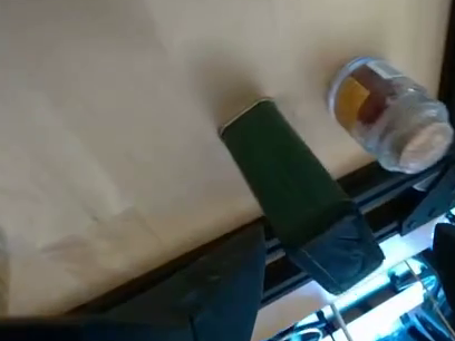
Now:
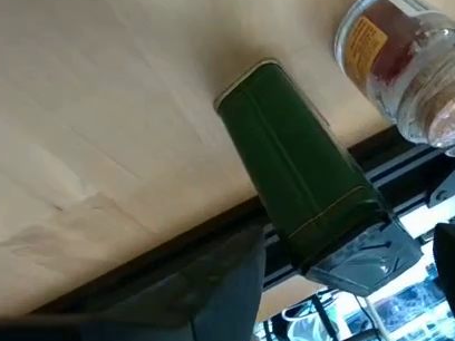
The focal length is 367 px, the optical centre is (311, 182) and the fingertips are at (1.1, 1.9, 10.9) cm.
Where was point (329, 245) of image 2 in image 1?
[315, 231]
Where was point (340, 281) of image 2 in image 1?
[321, 271]
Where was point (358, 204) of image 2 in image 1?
[337, 201]
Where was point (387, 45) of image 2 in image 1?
[369, 98]
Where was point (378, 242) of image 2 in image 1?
[351, 235]
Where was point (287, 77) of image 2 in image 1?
[281, 112]
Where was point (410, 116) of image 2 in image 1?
[386, 150]
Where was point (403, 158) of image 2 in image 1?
[379, 189]
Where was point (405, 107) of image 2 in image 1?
[382, 143]
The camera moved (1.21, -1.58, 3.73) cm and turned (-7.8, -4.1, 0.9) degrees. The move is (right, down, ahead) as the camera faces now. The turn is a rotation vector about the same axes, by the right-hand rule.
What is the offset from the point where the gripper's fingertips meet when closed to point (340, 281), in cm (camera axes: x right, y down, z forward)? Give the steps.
Same point in image 1: (321, 271)
Lens distortion: small
Corrected for the turn = (321, 271) rotated by (7.8, 4.1, -0.9) degrees = (348, 219)
Shift in y = 219 - 281 = -62 px
Pixels from centre = 219 - 182 = 37 px
Depth = (focal length * move down - pixels from centre * move ahead) / shift = (367 * (-1.58) - 37 * 3.73) / (-62) = (-579.86 - 138.01) / (-62) = -717.87 / (-62) = 11.6 cm
Right of the camera = (x - centre x) * depth / focal length = (340 - 311) * 11.6 / 367 = 0.9 cm
Down from the camera = (y - centre y) * depth / focal length = (281 - 182) * 11.6 / 367 = 3.1 cm
Offset = (right, down, depth) - fingertips = (0.9, 3.1, 11.6) - (1.1, 1.9, 10.9) = (-0.2, 1.2, 0.7) cm
Would the fingertips close on that exact spot? maybe
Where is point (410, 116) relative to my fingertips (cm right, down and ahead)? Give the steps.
Same point in image 1: (386, 150)
Lens distortion: small
Corrected for the turn = (386, 150) rotated by (7.8, 4.1, -0.9) degrees = (415, 96)
Shift in y = 96 - 116 = -20 px
Pixels from centre = 96 - 182 = -86 px
Depth = (focal length * move down - pixels from centre * move ahead) / shift = (367 * (-1.58) - (-86) * 3.73) / (-20) = (-579.86 - (-320.78)) / (-20) = -259.08 / (-20) = 13.0 cm
Right of the camera = (x - centre x) * depth / focal length = (410 - 311) * 13.0 / 367 = 3.5 cm
Down from the camera = (y - centre y) * depth / focal length = (116 - 182) * 13.0 / 367 = -2.3 cm
Offset = (right, down, depth) - fingertips = (3.5, -2.3, 13.0) - (1.1, 1.9, 10.9) = (2.4, -4.2, 2.1) cm
Would the fingertips close on that exact spot? no
